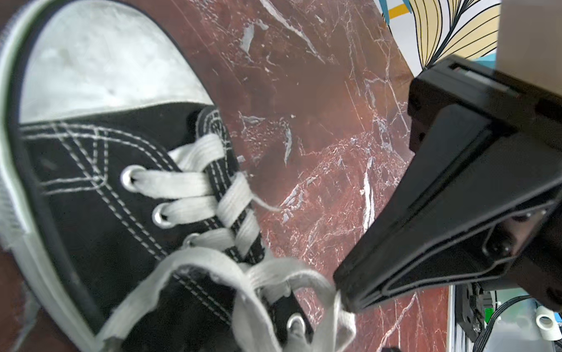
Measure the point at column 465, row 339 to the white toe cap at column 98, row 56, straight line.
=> About 17.3 inches.
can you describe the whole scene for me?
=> a black canvas sneaker with white laces and a white toe sits on a reddish marble-look surface with pale veins. a black gripper finger reaches in from the right, with its tip by the laces. there's a leaf-patterned print in the top right corner and some cables in the bottom right.
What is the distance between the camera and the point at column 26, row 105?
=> About 4.2 inches.
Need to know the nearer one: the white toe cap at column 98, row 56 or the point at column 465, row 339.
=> The white toe cap at column 98, row 56.
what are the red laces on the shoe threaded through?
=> the laces are actually white, and they go through metal eyelets.
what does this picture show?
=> a black gripper reaching toward the white laces of a black sneaker on a reddish, marble-look surface.
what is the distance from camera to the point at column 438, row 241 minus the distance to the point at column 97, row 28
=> About -1.4 inches.
